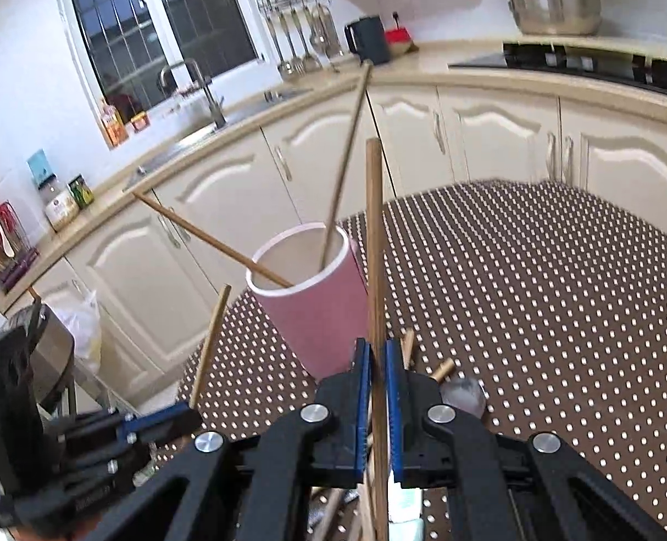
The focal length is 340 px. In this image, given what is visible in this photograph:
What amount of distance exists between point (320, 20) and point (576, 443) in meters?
1.880

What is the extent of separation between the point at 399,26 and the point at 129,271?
1.730 metres

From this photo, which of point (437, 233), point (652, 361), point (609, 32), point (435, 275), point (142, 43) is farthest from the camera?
point (142, 43)

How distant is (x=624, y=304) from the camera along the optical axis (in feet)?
0.697

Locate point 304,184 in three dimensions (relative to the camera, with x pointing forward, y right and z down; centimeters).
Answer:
(121.9, -11.0, -31.5)

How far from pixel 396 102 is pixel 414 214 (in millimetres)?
790

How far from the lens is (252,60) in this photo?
1447mm

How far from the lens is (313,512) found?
0.631 ft

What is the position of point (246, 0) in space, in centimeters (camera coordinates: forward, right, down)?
(123.9, -48.6, -132.5)

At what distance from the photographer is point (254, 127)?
3.441 ft

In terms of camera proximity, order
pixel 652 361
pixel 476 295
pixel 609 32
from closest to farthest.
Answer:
1. pixel 652 361
2. pixel 476 295
3. pixel 609 32

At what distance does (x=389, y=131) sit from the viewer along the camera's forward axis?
3.827ft

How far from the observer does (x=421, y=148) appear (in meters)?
1.069

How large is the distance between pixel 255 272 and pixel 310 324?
59 millimetres

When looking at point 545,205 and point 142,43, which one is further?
point 142,43

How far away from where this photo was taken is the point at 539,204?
1.165 feet

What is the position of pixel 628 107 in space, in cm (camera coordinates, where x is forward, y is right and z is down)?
(37.5, 51.5, -29.5)

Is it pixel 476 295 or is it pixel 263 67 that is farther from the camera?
pixel 263 67

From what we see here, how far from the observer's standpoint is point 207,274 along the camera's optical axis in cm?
119.7

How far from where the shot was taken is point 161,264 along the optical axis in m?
1.093

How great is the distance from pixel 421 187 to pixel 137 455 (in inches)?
47.49

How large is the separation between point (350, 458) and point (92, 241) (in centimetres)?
121.4

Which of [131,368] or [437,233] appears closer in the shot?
[437,233]
